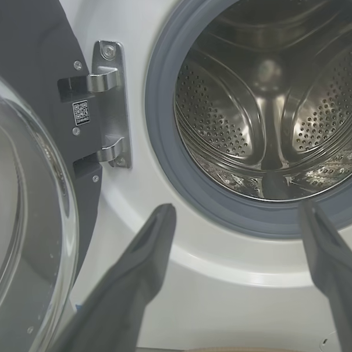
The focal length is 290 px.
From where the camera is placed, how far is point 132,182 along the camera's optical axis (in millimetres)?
359

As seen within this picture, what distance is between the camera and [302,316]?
0.433 meters

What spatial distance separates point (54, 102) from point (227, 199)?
229mm

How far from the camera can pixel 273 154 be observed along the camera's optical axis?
0.625 m

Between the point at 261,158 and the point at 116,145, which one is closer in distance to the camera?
the point at 116,145

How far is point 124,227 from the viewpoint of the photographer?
0.380 m

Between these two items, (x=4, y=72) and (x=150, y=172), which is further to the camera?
(x=150, y=172)

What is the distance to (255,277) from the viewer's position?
0.412 meters

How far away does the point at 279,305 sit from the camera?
1.392 ft

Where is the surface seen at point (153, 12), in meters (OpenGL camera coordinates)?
(-0.020, 0.144, -0.254)

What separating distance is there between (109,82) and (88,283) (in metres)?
0.289

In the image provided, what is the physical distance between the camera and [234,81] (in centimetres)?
57.2

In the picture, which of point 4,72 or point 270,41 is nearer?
point 4,72

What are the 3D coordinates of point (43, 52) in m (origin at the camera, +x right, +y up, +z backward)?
(-0.087, 0.083, -0.210)

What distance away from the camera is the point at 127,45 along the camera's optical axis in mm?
274

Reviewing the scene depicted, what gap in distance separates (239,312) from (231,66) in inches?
17.33

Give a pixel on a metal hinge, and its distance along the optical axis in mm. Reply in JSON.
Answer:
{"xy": [108, 103], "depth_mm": 302}

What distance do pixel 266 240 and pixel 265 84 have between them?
33.5 cm
